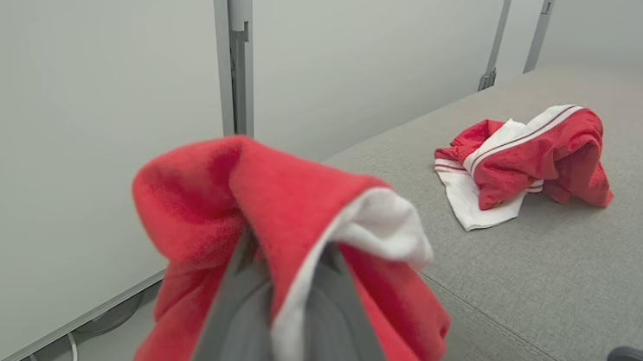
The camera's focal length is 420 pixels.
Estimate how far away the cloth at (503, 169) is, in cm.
44.1
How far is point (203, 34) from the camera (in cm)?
66.7
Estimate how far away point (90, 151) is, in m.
0.61
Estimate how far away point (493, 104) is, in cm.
79.6
